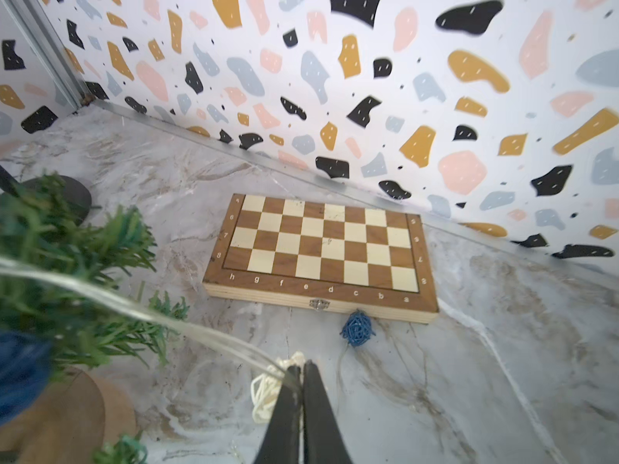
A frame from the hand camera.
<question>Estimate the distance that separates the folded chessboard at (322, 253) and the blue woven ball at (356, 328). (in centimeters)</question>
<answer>8.0</answer>
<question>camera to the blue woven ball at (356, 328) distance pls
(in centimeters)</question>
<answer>26.0</answer>
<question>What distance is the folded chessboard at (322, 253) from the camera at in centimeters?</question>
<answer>29.0</answer>
